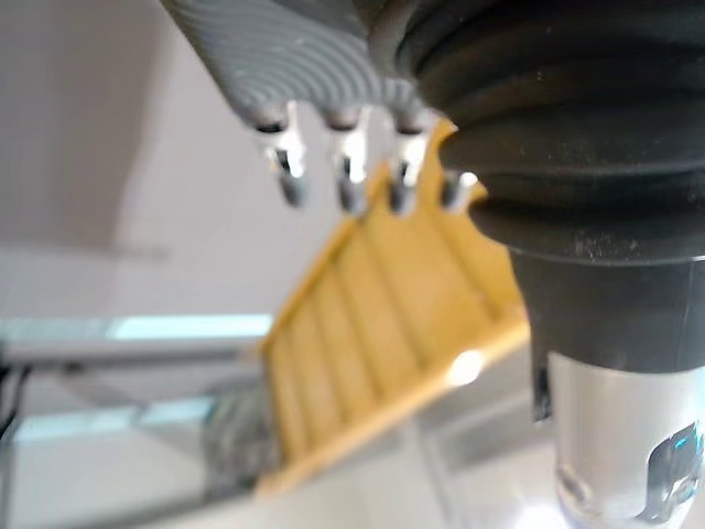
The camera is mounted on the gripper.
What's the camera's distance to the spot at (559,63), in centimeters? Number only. 4.5
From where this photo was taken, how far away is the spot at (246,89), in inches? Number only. 4.2
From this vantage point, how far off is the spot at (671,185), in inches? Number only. 1.9
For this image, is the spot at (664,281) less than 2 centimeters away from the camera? nope
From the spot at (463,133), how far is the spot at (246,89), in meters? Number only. 0.077
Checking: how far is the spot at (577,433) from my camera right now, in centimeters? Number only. 6.9
